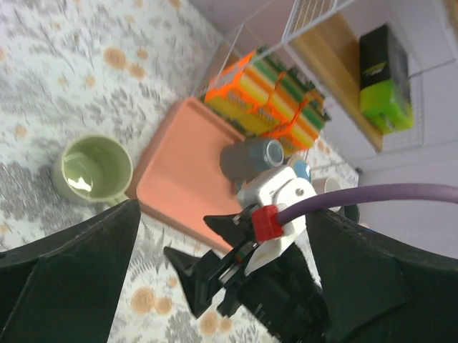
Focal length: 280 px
[request] If an object at the centre and the green mug @ (93, 171) were listed from right to left, would the green mug @ (93, 171) be listed before or after the centre object?
[reply] after
[request] Would at least one of these be false in the camera view: 'the green mug @ (93, 171) is right of the gripper', 'the gripper is left of the green mug @ (93, 171)'?
[reply] yes
